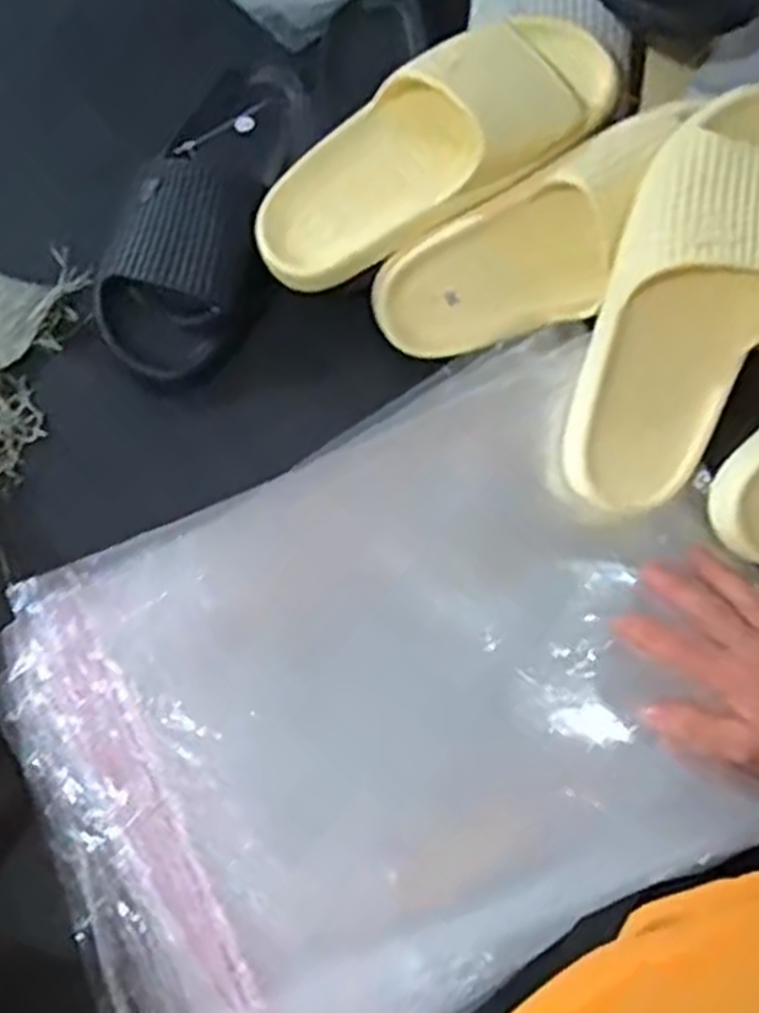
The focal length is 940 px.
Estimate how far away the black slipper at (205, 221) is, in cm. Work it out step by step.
Edges: (273, 62), (155, 386)
Actual size across the view ≈ 24.2 cm
Size in the image = √((273 - 155)² + (386 - 62)²) = 345 px
Depth = focal length × actual size / size in the image = 940 × 24.2 / 345 = 65.9 cm
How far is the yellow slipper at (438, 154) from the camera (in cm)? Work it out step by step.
Edges: (257, 248), (597, 40)
Actual size across the view ≈ 24.9 cm
Size in the image = √((597 - 257)² + (248 - 40)²) = 399 px
Depth = focal length × actual size / size in the image = 940 × 24.9 / 399 = 58.7 cm
